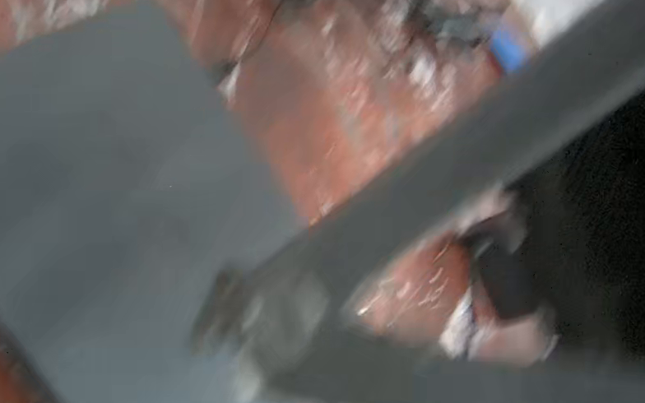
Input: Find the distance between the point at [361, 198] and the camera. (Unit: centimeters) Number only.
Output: 7.4
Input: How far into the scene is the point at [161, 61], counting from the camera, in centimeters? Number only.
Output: 17.0
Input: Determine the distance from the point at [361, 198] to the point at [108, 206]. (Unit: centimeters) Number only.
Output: 8.7
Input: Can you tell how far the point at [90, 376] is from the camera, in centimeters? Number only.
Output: 11.5
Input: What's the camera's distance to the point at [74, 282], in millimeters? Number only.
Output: 121
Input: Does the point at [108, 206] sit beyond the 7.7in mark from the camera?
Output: no
